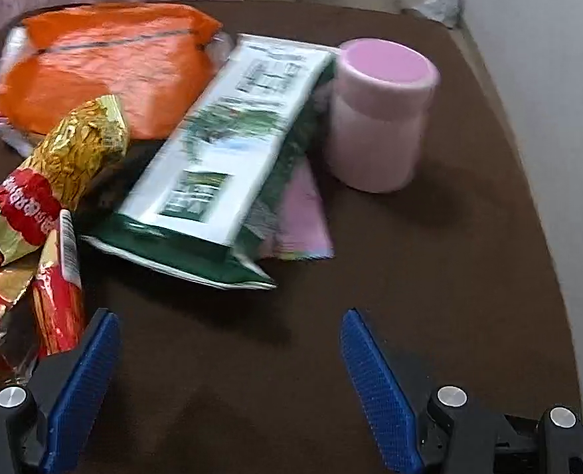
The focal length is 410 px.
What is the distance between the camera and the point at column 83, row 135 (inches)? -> In camera coordinates, the point at column 83, row 135 has a depth of 6.2 inches.
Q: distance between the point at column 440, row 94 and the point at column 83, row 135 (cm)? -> In the real scene, the point at column 440, row 94 and the point at column 83, row 135 are separated by 25.0 centimeters, point to point.
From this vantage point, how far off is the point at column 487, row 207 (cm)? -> The range from the camera to the point at column 487, row 207 is 21.6 centimeters.
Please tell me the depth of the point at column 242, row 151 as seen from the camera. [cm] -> The estimated depth of the point at column 242, row 151 from the camera is 17.5 centimeters.
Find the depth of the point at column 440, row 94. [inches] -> In camera coordinates, the point at column 440, row 94 has a depth of 11.2 inches.
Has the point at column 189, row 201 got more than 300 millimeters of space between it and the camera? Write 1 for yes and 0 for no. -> 0
